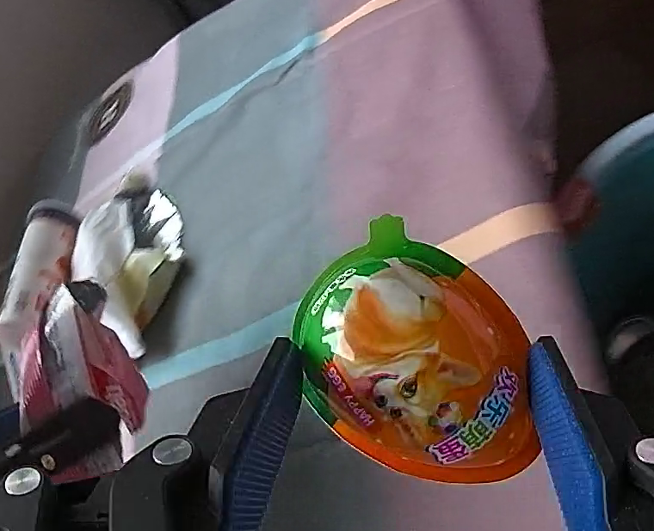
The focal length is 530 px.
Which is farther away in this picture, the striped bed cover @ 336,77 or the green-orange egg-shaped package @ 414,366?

The striped bed cover is the more distant one.

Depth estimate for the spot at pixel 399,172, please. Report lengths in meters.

I'd estimate 0.262 m.

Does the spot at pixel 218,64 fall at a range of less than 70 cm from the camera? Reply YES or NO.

YES

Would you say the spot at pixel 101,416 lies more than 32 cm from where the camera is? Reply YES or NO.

NO

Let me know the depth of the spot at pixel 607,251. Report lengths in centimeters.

It's 29.4 cm away.

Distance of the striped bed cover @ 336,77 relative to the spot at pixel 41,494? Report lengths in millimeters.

About 305 mm, straight-line.

